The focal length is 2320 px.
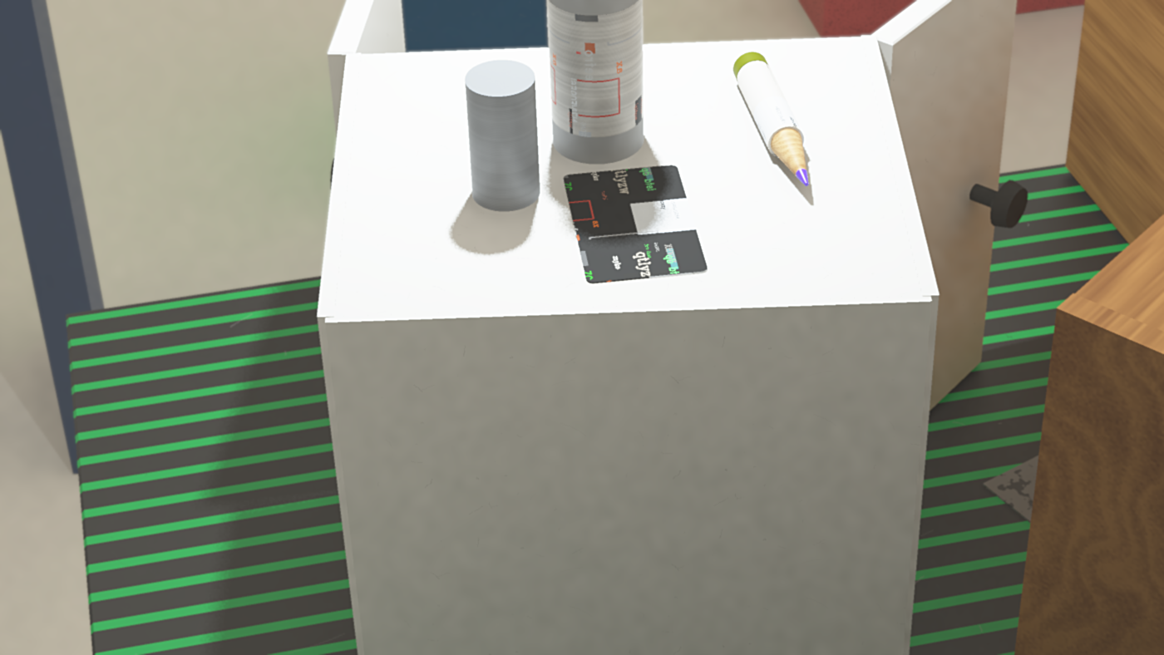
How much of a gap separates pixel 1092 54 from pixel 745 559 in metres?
0.574

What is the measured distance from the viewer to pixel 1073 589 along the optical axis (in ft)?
3.626

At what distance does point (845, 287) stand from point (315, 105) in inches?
92.85

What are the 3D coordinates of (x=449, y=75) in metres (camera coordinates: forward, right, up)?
(1.156, -0.066, 0.126)

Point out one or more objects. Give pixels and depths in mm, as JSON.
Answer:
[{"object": "card", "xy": [633, 224], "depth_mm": 1047}]

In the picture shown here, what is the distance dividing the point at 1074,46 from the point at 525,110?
8.102 ft

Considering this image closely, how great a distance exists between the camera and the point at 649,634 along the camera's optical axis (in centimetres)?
111.5

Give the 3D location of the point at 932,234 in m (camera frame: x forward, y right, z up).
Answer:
(1.294, 0.195, 0.052)

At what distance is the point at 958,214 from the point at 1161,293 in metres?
0.287

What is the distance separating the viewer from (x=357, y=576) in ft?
3.568

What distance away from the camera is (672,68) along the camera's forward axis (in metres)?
1.155

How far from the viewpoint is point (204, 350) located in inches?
57.28

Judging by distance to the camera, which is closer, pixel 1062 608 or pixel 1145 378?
pixel 1145 378

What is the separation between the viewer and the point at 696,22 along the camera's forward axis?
3.451 m

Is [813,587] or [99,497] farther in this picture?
[99,497]

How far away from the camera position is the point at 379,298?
39.72 inches

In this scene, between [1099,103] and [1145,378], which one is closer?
[1145,378]

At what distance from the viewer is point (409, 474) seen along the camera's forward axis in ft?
3.444
